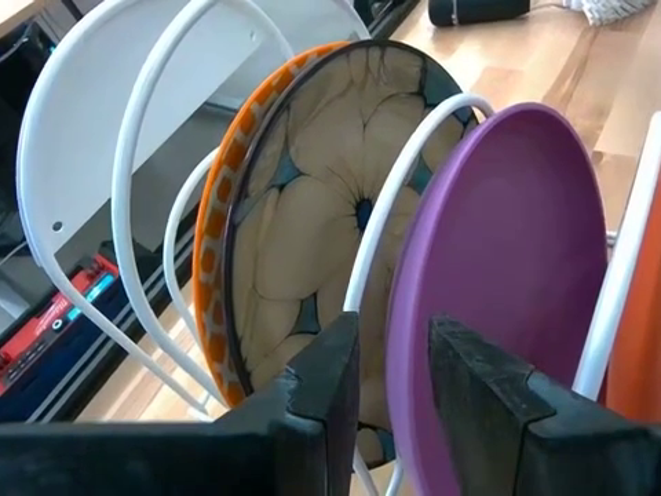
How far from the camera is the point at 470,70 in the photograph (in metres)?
0.465

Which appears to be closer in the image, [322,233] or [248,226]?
[248,226]

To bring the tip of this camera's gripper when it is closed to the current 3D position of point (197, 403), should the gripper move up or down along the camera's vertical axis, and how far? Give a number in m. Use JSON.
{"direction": "down", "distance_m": 0.084}

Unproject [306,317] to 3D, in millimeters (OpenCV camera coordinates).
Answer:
(-11, 32, 205)

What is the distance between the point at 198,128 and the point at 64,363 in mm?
1331

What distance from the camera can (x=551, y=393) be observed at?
0.210ft

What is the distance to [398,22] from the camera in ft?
1.822

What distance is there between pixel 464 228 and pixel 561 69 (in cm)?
33.0

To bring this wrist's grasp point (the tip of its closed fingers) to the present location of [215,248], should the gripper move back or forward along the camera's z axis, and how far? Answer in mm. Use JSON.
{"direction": "forward", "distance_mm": 52}

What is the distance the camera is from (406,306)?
0.139m

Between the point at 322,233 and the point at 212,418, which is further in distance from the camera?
the point at 212,418

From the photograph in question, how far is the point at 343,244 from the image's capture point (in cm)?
21.9

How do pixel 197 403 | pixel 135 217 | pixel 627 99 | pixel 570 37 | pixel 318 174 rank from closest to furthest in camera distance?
pixel 318 174 → pixel 197 403 → pixel 627 99 → pixel 570 37 → pixel 135 217

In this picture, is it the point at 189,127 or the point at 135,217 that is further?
the point at 189,127

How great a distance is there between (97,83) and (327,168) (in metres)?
0.098

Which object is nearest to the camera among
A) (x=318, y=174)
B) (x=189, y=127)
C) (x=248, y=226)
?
(x=248, y=226)

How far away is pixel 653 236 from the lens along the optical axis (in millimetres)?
144

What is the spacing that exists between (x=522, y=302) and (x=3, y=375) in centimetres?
118.6

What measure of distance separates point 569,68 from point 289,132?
373mm

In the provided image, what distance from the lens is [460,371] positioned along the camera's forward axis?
0.078 metres

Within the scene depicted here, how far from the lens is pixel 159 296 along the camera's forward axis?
0.397 m

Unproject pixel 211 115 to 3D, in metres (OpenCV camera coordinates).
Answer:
(-0.565, -0.632, 2.156)

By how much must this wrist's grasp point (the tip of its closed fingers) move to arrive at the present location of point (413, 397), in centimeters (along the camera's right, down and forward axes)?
(1.0, 2.6, 2.7)

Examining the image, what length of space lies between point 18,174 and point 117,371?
249mm

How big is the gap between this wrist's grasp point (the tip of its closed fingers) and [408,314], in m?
0.030

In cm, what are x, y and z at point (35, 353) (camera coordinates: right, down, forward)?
(-67.3, 24.1, 104.2)

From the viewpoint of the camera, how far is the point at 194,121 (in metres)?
2.162
